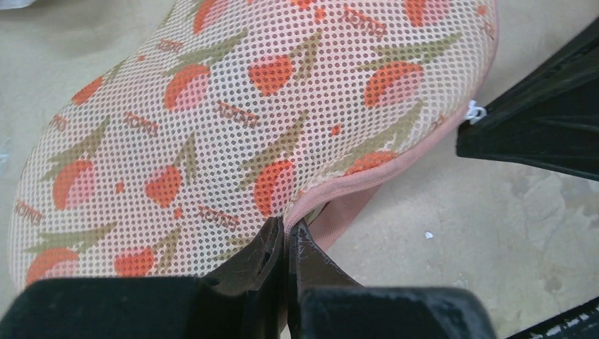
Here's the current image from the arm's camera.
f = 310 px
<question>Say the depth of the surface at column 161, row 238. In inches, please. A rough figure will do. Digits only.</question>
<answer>6</answer>
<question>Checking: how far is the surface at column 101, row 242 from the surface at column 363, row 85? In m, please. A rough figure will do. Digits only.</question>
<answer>0.15</answer>
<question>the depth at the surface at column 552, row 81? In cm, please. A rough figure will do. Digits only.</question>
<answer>12</answer>
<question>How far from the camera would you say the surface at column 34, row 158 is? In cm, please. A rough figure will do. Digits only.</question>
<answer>16</answer>
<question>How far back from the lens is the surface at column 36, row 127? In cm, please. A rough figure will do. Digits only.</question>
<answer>19</answer>
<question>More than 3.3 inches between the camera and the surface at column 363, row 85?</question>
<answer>yes</answer>
